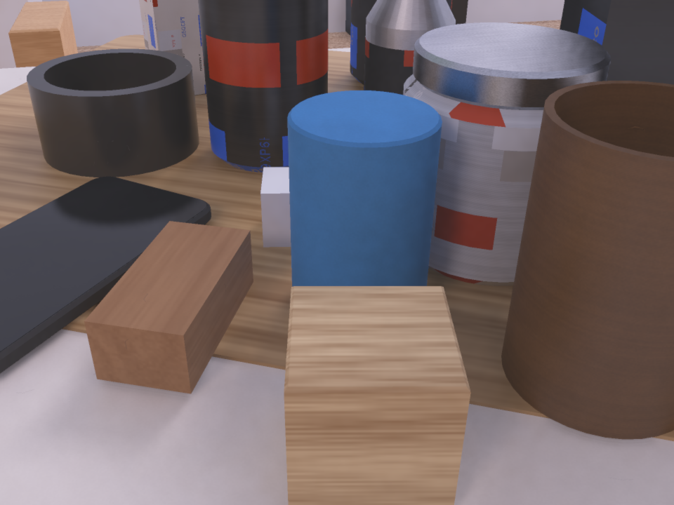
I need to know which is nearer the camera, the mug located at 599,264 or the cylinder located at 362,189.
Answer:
The mug.
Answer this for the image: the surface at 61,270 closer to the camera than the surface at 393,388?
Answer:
Nope.
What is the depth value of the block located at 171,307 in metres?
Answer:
0.250 meters.
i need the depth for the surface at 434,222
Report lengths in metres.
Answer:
0.301 meters.
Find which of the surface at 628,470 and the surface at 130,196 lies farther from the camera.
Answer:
The surface at 130,196.
